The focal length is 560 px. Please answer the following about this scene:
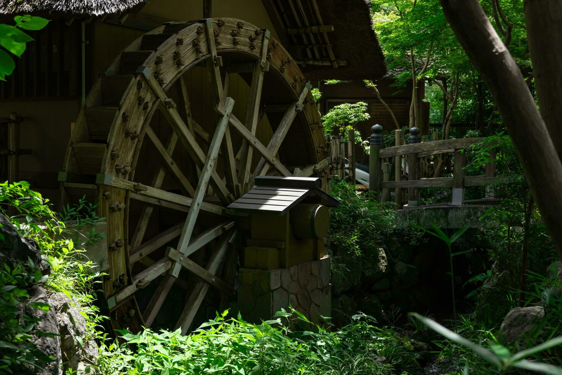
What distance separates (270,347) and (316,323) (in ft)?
8.91

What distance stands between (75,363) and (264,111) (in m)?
4.90

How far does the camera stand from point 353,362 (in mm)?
4070

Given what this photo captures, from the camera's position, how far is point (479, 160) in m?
5.04

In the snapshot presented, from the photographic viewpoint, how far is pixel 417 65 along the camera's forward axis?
569 inches

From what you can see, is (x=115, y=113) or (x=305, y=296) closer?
(x=115, y=113)

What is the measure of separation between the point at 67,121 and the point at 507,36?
4.84 metres

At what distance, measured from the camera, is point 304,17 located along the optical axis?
7.20 meters

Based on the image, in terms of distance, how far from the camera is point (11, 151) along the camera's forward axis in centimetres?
509

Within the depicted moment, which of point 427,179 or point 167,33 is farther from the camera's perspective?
point 427,179

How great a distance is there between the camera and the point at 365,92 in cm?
1549

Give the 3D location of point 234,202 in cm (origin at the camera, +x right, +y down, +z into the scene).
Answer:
(-44, 14, 533)

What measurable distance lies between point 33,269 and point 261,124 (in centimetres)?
537

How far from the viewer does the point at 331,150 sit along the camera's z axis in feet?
31.7

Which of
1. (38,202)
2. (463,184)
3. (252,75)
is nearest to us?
(38,202)

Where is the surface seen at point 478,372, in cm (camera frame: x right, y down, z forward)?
(93, 87, 266)

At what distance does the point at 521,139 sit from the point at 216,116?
4.24 metres

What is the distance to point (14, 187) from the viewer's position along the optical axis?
8.66 ft

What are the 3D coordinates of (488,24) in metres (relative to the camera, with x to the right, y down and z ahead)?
(0.77, -0.60, 2.09)

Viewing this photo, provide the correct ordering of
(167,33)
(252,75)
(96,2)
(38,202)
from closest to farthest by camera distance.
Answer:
(38,202) → (96,2) → (167,33) → (252,75)

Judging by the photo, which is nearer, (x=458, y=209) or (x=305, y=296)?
(x=305, y=296)

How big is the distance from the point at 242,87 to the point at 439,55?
7156mm

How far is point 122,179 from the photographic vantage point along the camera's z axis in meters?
4.44
